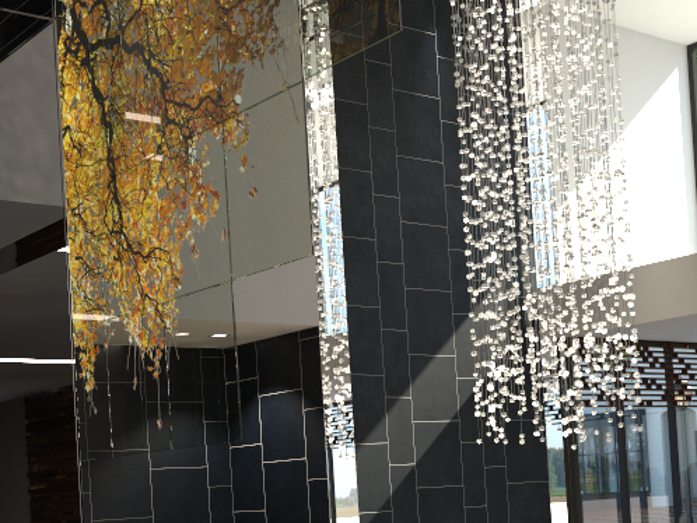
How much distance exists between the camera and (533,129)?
31.3 feet

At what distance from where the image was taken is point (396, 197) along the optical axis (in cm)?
1043

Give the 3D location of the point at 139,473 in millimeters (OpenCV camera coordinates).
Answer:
(-1716, 1727, 9731)

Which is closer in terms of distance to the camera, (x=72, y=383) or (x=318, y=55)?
(x=72, y=383)

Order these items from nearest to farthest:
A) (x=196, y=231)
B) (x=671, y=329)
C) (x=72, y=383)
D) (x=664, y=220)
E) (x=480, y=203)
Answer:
(x=72, y=383)
(x=196, y=231)
(x=480, y=203)
(x=671, y=329)
(x=664, y=220)

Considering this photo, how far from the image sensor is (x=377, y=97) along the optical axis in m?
10.5

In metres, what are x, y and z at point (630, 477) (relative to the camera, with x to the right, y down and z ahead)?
(2.73, 2.10, 11.86)

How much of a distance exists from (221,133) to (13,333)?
146 cm

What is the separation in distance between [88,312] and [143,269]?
0.46 meters

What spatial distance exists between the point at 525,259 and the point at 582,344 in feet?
8.12

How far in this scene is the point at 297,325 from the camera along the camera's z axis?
9.49 meters

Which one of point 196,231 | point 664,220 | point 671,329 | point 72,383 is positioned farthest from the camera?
point 664,220

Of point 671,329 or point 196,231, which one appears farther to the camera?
point 671,329

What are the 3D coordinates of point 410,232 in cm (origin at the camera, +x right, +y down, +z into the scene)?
(51, -22, 1047)

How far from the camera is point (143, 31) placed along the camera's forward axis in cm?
485

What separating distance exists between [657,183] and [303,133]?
30.9 ft

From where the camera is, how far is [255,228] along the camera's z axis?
4.22 metres

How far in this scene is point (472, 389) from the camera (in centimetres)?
1063

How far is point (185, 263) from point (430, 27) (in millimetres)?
6953

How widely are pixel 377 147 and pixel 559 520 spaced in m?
3.77

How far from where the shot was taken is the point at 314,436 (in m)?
9.54

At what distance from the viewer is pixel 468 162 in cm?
1109

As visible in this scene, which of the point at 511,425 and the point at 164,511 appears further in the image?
the point at 511,425
